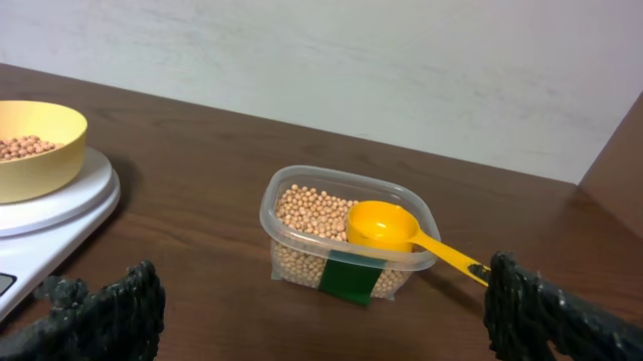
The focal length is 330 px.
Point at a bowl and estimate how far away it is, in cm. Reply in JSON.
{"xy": [36, 174], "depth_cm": 25.1}
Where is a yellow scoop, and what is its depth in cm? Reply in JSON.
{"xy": [383, 226], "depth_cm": 29.8}
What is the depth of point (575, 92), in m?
0.592
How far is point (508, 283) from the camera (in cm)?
8.1
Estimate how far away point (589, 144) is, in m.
0.646
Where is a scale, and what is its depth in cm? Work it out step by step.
Location: (47, 224)
Endpoints: (18, 203), (68, 255)
Size in pixels = √((68 - 18)² + (255 - 203)²) = 72 px
Actual size ≈ 5.8 cm
Depth = focal length × actual size / size in pixels = 330 × 5.8 / 72 = 26.6 cm
